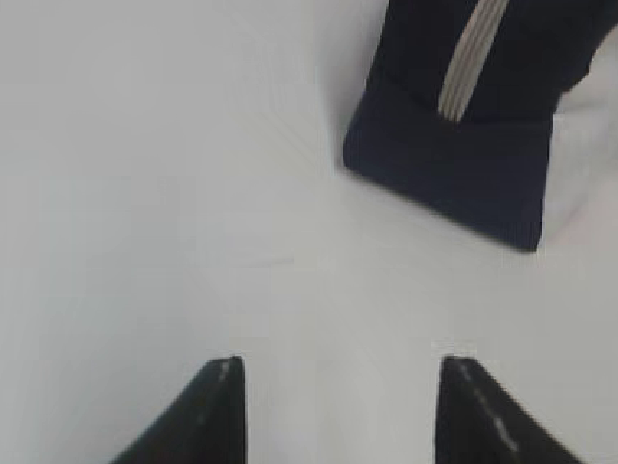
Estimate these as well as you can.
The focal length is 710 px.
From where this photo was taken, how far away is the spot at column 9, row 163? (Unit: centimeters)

47.2 cm from the camera.

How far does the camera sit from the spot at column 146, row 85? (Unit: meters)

The spot at column 146, row 85 sits about 0.514 m away.

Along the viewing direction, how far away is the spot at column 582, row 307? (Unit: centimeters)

The spot at column 582, row 307 sits about 40.9 cm away.

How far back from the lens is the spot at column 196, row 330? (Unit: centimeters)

Approximately 40.1 cm.

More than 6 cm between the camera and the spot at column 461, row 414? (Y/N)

Y.

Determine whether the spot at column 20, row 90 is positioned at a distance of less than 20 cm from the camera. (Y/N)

N.

